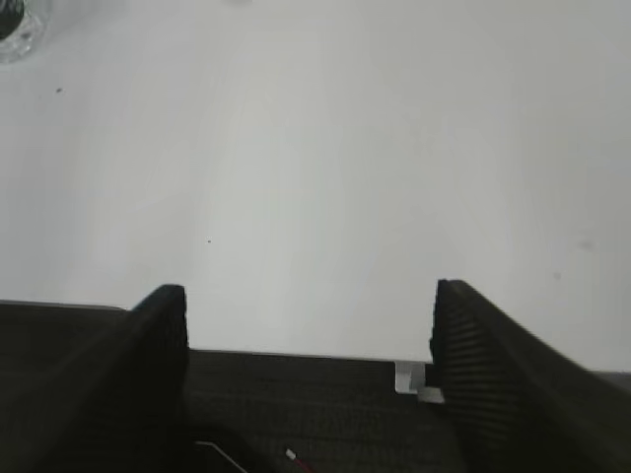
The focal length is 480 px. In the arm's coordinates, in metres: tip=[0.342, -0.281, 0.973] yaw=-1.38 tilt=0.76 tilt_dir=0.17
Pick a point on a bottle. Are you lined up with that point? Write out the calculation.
Bottle: pixel (23, 17)
Spot straight below the gripper: (302, 360)
Gap right in the image ≈ -0.215 m
Gap up in the image ≈ 0.261 m
Image right, in the arm's axes = (cos(yaw), sin(yaw)) = (cos(-1.38), sin(-1.38)) = (0.190, -0.982)
Image up, in the arm's axes = (-sin(yaw), cos(yaw)) = (0.982, 0.190)
Move = gap right × image right + gap up × image up = -0.215 × (0.190, -0.982) + 0.261 × (0.982, 0.190) = (0.215, 0.261) m
Target = tip + move = (0.342, -0.281) + (0.215, 0.261) = (0.557, -0.020) m
Distance to move = √(0.215² + 0.261²) = 0.338 m
Lined up (within 0.02 m)? 0.338 ≥ 0.02, so no
